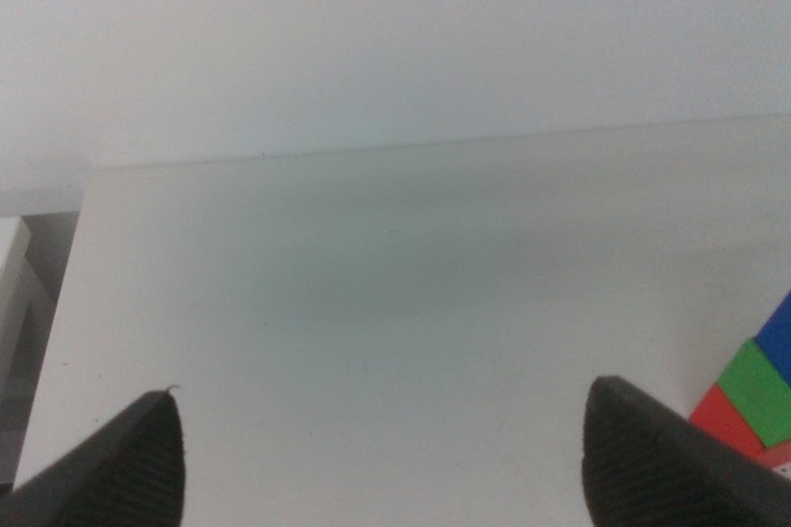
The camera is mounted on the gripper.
**Question:** Hey, is the green cube within 60 centimetres of your fingertips right now?
**Answer:** Yes.

